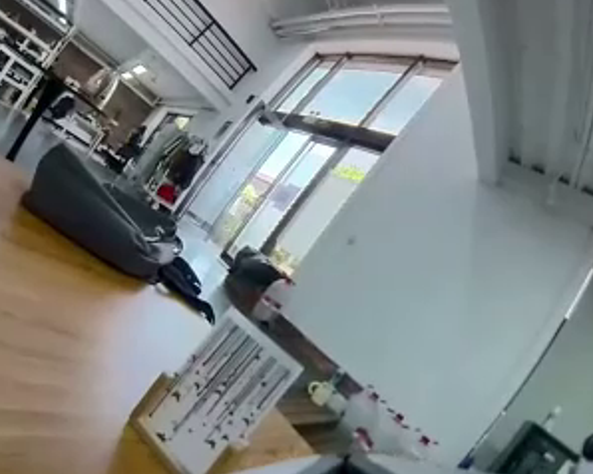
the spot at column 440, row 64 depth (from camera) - 3.88 m
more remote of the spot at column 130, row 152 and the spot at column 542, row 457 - the spot at column 130, row 152
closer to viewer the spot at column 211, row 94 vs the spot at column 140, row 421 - the spot at column 140, row 421
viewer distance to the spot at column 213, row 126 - 5.63 m
